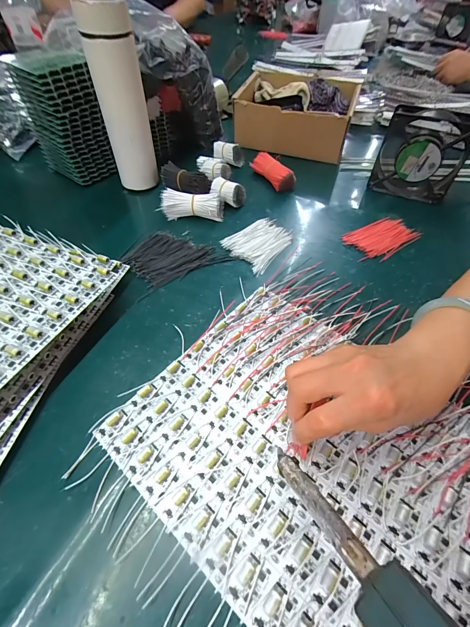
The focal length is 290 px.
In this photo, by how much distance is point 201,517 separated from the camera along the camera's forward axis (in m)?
0.220

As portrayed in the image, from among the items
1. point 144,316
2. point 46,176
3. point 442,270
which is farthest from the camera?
point 46,176

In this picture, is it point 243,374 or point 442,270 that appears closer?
point 243,374

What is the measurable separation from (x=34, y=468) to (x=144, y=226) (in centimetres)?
37.4

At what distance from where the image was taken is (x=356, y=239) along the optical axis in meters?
0.431

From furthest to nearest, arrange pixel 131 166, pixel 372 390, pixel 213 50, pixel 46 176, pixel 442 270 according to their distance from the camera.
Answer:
pixel 213 50 > pixel 46 176 > pixel 131 166 > pixel 442 270 > pixel 372 390

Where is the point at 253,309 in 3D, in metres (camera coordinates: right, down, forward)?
(0.022, -0.005, 0.345)

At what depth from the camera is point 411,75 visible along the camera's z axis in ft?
2.981

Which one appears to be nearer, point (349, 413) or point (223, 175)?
point (349, 413)

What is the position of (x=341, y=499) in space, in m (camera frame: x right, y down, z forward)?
(0.084, 0.148, 0.233)

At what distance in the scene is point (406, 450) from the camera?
10.09 inches

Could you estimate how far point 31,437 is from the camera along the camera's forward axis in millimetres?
254

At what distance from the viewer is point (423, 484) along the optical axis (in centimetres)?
23.8

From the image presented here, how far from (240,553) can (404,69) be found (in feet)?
4.234

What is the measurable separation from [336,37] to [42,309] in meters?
1.420

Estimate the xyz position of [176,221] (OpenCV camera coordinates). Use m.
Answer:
(-0.091, -0.143, 0.459)

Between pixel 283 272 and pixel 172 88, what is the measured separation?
1.181 feet

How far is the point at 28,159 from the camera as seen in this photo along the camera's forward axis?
21.43 inches

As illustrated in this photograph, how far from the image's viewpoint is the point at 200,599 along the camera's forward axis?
0.647 feet

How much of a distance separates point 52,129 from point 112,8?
0.621ft

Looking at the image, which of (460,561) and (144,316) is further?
(144,316)

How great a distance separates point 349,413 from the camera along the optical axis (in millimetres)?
200

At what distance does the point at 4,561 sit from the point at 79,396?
12.1 cm
